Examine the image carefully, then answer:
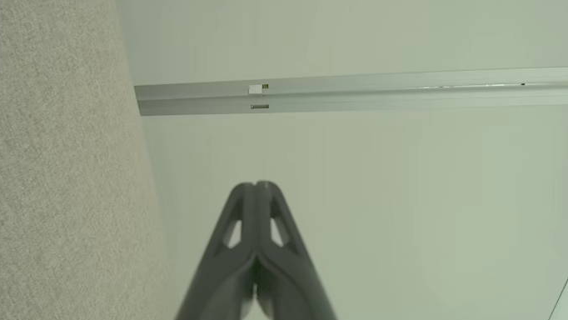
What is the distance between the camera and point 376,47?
0.731m

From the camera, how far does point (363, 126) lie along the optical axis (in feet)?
2.647

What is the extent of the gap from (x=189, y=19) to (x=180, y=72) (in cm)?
9.7

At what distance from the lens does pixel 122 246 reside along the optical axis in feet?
1.167

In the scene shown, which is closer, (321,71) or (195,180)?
(321,71)

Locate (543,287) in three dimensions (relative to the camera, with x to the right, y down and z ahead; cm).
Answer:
(61.8, 30.2, 100.3)

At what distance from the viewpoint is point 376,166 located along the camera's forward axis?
0.848 meters

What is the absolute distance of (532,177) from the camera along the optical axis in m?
0.859

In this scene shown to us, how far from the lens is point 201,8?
0.687 meters

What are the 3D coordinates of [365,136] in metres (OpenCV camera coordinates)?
(0.160, -0.049, 0.817)

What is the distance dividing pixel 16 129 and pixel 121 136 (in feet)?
0.515

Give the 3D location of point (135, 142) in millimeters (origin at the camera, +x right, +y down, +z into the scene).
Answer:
(-155, -20, 414)

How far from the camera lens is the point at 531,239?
936 mm

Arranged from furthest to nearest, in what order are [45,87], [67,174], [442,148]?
[442,148]
[67,174]
[45,87]

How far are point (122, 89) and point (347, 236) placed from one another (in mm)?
673

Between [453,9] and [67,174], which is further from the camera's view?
[453,9]

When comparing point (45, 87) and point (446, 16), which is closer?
point (45, 87)

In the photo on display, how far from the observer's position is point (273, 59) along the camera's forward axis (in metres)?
0.738

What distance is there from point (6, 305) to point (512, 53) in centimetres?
81.6

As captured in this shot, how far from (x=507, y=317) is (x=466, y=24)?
2.478 ft

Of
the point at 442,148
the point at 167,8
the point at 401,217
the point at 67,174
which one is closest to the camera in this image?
the point at 67,174

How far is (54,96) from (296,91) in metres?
0.556

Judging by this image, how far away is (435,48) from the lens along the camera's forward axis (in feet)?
2.407
